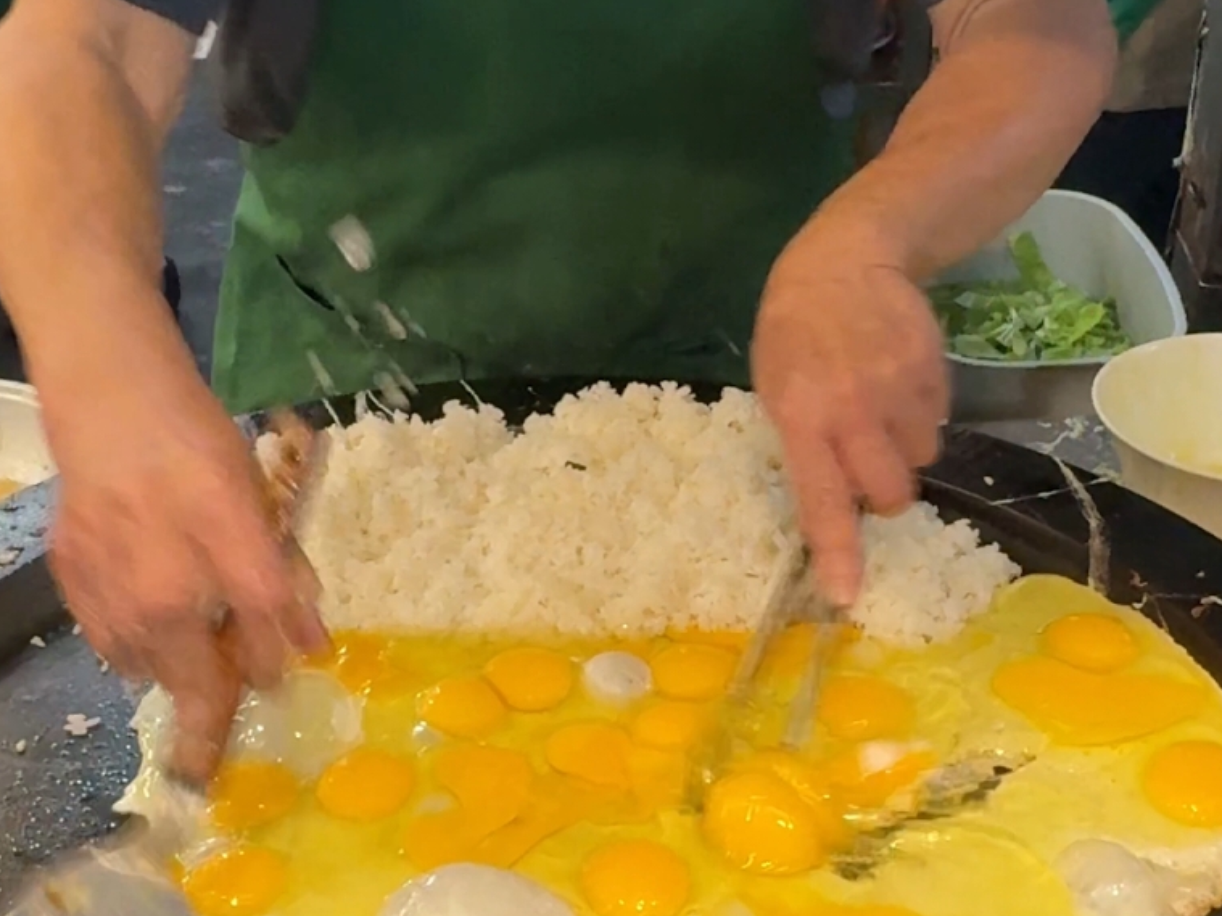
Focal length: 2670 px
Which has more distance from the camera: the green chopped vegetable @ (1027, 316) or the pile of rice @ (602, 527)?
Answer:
The green chopped vegetable is deeper.
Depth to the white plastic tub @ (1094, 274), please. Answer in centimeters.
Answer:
Around 177.6 cm.
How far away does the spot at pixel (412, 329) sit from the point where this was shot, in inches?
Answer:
About 50.4 in.
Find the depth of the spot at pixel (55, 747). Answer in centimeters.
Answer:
110.0 cm from the camera.
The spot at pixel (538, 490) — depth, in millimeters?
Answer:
1191 mm.
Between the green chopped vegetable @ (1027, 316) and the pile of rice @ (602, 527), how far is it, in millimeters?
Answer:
583 mm
